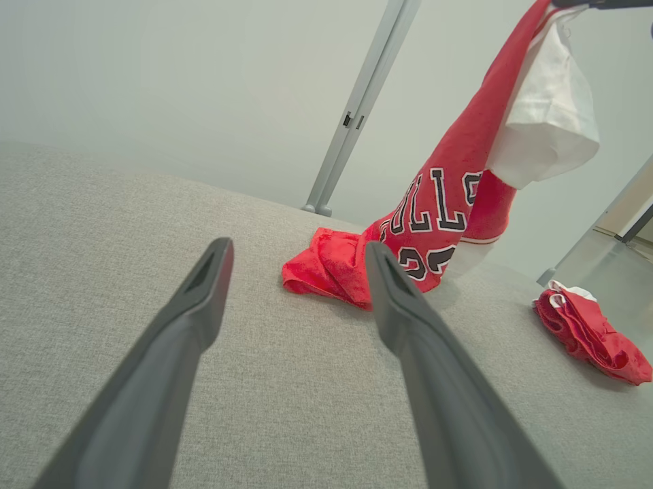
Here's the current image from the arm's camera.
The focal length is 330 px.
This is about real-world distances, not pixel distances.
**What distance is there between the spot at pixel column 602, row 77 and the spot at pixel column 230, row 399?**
43 inches

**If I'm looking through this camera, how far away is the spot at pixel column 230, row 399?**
9 inches

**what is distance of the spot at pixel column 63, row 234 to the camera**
11 inches

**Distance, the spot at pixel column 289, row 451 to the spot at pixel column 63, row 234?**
11 inches

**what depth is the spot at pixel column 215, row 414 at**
9 inches

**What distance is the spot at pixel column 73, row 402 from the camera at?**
7 inches

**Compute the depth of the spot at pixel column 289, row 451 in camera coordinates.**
9 inches

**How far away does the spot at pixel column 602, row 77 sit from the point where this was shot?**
33 inches

